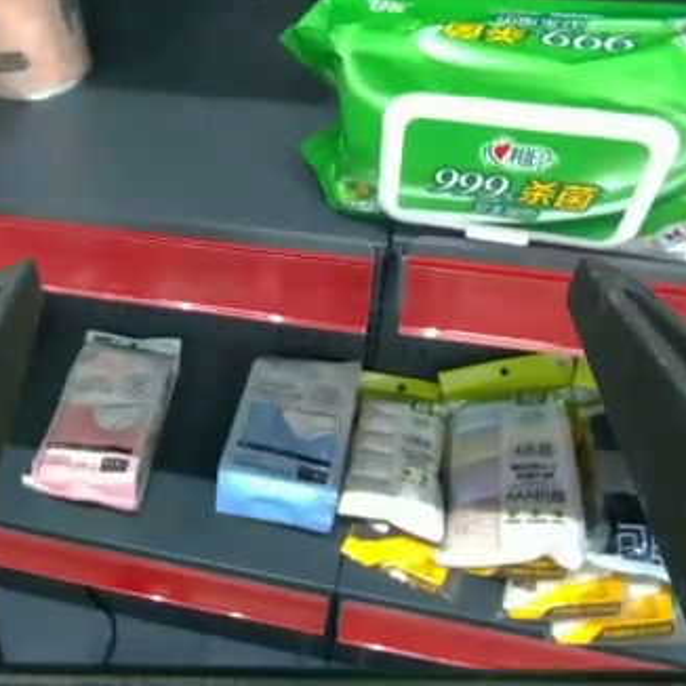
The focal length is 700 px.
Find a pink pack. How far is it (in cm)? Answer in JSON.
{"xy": [93, 455], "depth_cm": 71.8}
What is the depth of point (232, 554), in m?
0.675
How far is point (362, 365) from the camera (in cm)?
80.9
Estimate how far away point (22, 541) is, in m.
0.696
